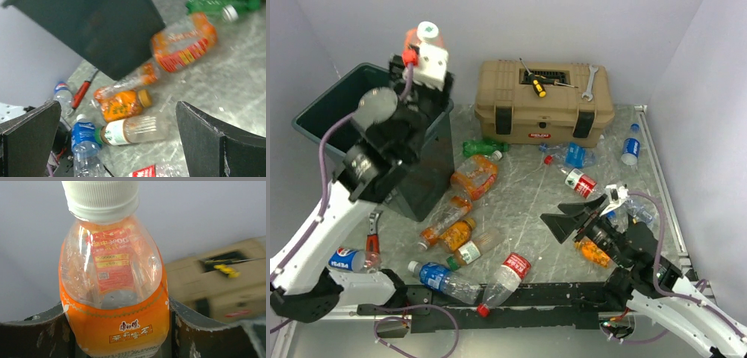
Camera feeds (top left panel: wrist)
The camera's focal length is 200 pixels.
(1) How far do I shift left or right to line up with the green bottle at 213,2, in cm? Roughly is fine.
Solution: That's 21 cm right.
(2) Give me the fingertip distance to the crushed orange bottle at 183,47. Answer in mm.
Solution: About 335 mm straight-line.
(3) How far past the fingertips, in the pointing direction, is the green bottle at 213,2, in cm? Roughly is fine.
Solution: Roughly 36 cm ahead of the tips.
